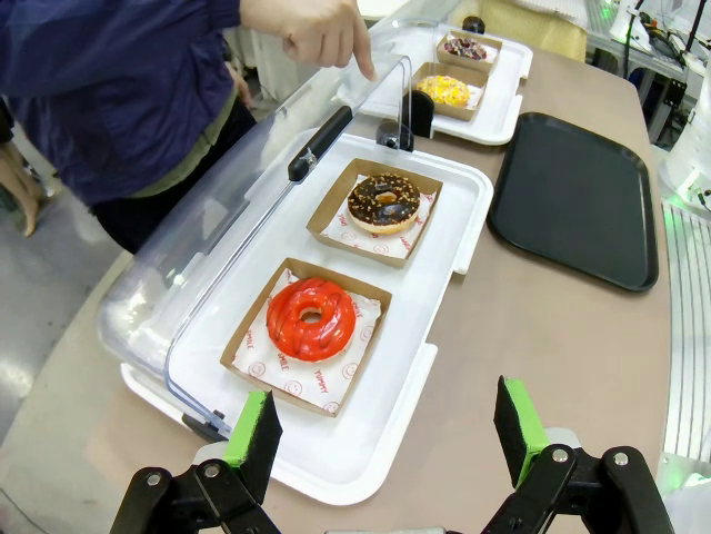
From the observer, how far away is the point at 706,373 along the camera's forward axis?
0.53 m

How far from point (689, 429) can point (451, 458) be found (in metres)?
0.47

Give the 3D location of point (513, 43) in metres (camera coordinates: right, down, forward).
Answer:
(0.348, -0.564, 0.767)

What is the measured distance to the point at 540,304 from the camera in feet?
1.48

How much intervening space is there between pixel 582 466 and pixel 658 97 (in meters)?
2.06

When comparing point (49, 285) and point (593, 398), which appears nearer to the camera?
point (593, 398)

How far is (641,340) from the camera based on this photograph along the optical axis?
0.42m

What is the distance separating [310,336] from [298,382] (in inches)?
2.00

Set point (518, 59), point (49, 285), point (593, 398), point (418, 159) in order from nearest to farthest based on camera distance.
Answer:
1. point (593, 398)
2. point (418, 159)
3. point (518, 59)
4. point (49, 285)

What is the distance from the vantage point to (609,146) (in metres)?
0.62

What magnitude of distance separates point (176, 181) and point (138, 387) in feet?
0.95

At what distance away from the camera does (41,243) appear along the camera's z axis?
70.30 inches

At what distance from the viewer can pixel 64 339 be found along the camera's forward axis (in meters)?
1.42

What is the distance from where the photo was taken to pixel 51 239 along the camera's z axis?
1.79 meters

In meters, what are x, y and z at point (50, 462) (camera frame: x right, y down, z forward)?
(-1.222, 0.680, 1.118)

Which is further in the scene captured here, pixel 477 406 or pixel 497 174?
pixel 497 174

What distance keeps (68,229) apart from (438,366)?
230.0 cm

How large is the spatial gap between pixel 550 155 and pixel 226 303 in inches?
21.72

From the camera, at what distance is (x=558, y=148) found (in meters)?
0.61

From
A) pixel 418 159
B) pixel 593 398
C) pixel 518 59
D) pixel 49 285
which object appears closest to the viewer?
pixel 593 398

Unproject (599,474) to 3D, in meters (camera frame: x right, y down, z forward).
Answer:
(0.062, 0.049, 0.085)

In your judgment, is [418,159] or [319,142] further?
[418,159]

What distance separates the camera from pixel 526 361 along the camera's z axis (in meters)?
0.41
